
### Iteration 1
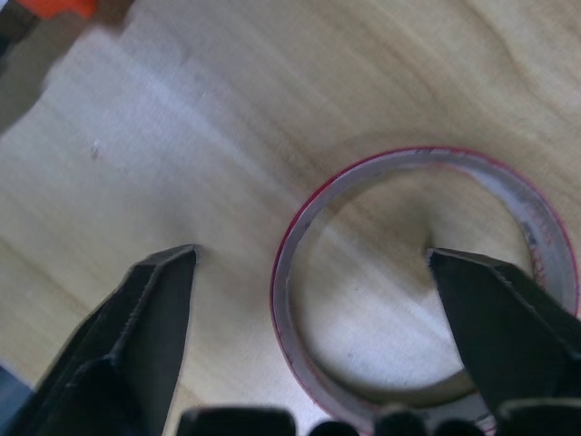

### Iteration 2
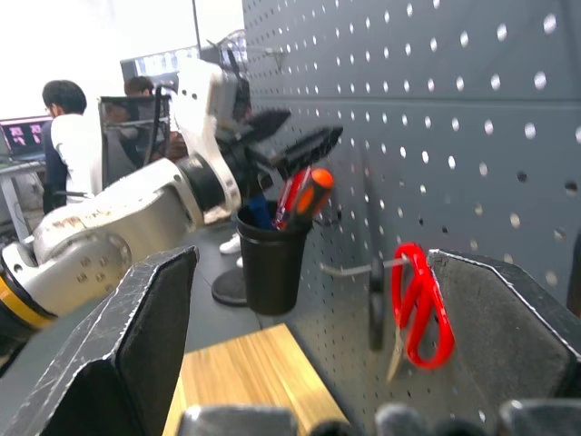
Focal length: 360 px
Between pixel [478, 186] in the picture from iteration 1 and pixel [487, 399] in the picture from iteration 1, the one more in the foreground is pixel [487, 399] in the picture from iteration 1.
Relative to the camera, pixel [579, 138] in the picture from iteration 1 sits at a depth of 4 inches.
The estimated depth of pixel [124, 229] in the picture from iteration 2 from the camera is 10 inches.
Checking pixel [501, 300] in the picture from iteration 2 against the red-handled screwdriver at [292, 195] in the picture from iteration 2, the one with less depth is pixel [501, 300] in the picture from iteration 2.
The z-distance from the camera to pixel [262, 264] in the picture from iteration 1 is 4 inches.
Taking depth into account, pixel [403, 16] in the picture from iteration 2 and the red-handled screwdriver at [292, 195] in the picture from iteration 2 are 7 inches apart.
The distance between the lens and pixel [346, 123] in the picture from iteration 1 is 4 inches.
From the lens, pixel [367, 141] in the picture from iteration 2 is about 13 inches away.
